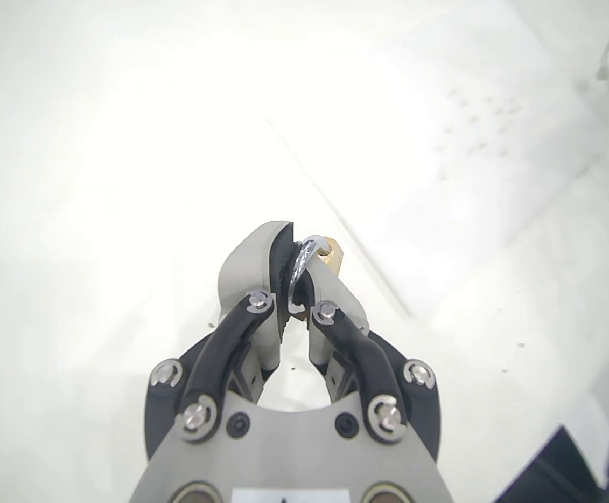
[request] How far does the surface at (411, 307) lie from the point of view of this shot?
Options: 202 mm | 343 mm
[reply] 202 mm
[request] Checking: how far is the surface at (181, 209) from my camera right now?
Options: 89 mm | 21 mm | 43 mm | 183 mm
[reply] 183 mm
[request] distance camera the surface at (43, 121)
Options: 175 mm | 340 mm
[reply] 175 mm
[request] How far does the surface at (204, 62) lie from the point of view of this shot?
Options: 110 mm | 196 mm
[reply] 196 mm
[request] From where this photo was taken, how far away is the surface at (268, 112)?
Options: 199 mm | 101 mm
[reply] 199 mm
[request] How far from the camera would you say the surface at (139, 22) is?
Options: 105 mm | 58 mm | 32 mm | 193 mm
[reply] 193 mm
[request] Tell me how far into the scene the surface at (140, 213) sits, measured from the camera.
Options: 179 mm | 393 mm | 81 mm
[reply] 179 mm
[request] how far is it the surface at (204, 62) to the surface at (139, 22)
Options: 36 mm | 68 mm
[reply] 68 mm
